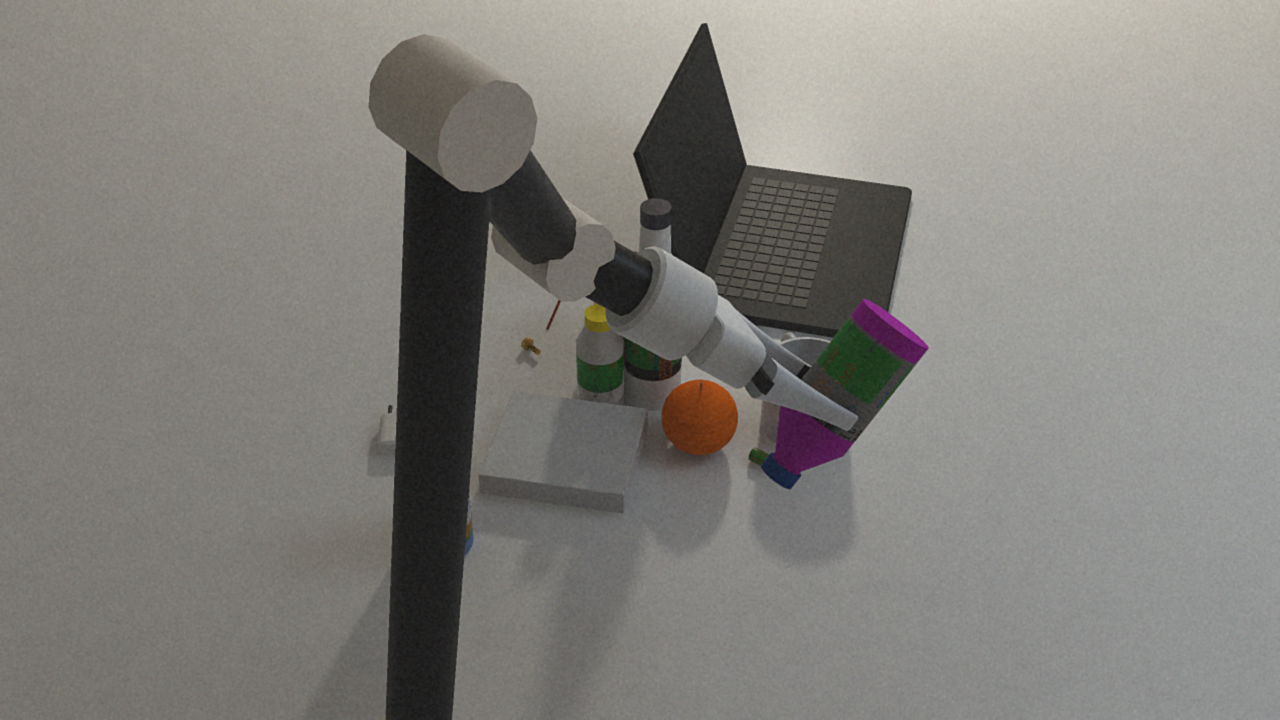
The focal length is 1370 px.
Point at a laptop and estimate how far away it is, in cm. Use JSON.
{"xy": [765, 215], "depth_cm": 169.8}
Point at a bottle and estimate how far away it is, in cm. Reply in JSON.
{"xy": [599, 359], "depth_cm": 136.9}
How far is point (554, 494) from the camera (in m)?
1.31
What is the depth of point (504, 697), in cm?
113.8
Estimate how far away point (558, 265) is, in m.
0.90
